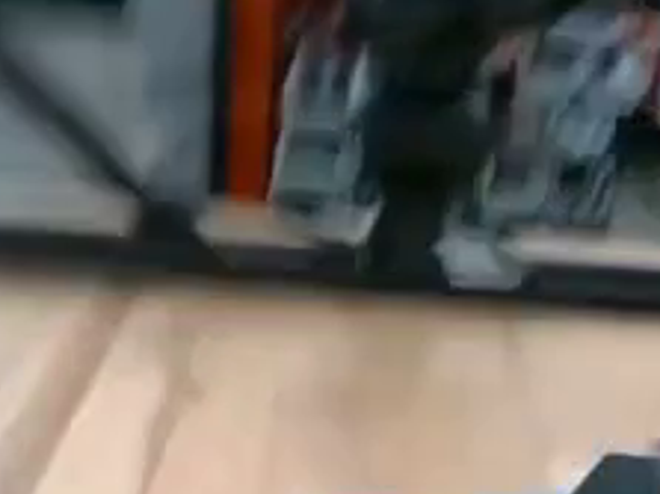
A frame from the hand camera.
> From the camera's point of view, is the spot at pixel column 247, row 229 or the spot at pixel column 554, row 131 farther away?
The spot at pixel column 554, row 131.
> What's nearer the camera in this picture, the spot at pixel column 427, row 72 or the spot at pixel column 57, row 412?
The spot at pixel column 57, row 412.
> which one is more distant the spot at pixel column 39, row 315 or the spot at pixel column 531, row 149
The spot at pixel column 531, row 149.
